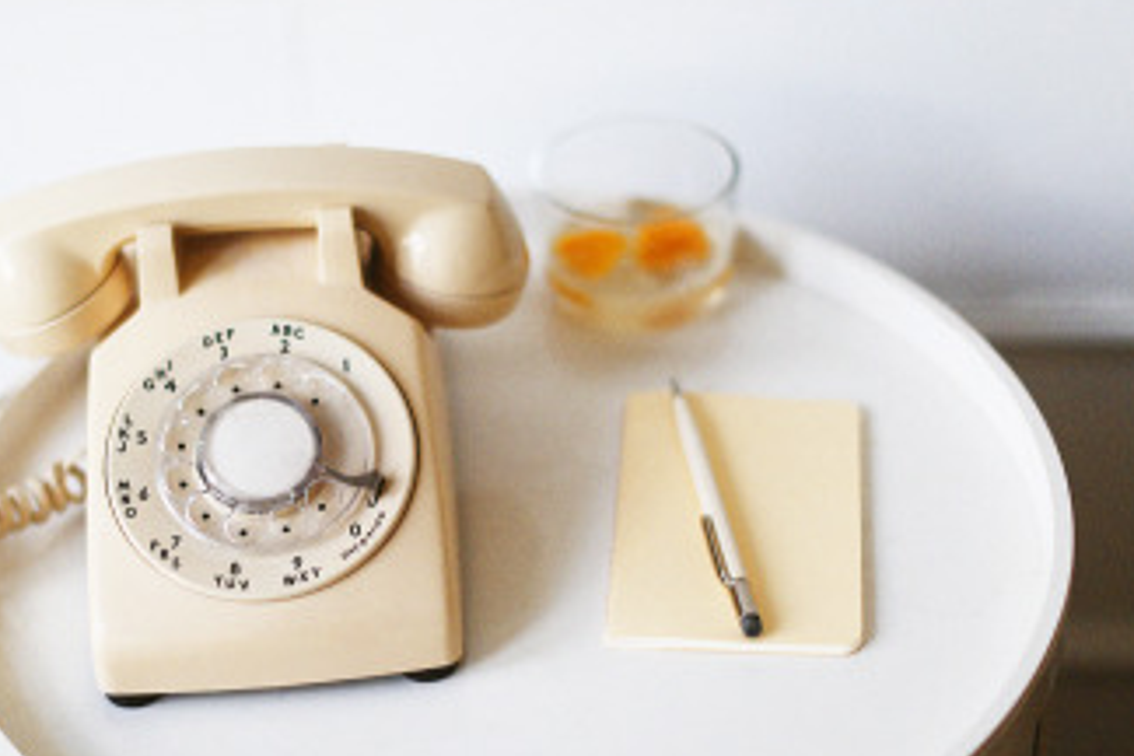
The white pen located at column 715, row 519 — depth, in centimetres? 100.6 centimetres or so.
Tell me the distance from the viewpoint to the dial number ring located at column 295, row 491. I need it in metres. The depth is 0.963 metres.
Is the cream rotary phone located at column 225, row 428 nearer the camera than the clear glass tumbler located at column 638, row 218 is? Yes.
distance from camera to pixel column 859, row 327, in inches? Depth: 44.0 inches.
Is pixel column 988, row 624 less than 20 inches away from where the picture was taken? No.
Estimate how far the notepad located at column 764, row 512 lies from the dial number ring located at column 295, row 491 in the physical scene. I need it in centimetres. Roughly 19.2 centimetres.
